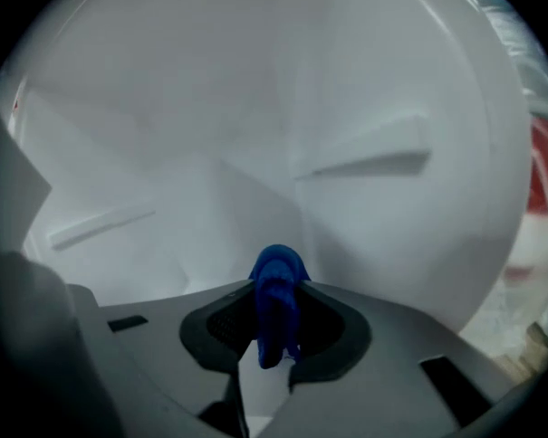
<question>From the camera, how far is point (272, 242), in cm?</question>
<answer>Point (272, 242) lies at roughly 16.7 cm from the camera.</answer>
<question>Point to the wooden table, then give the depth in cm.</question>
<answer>The camera can't see the wooden table from here.</answer>
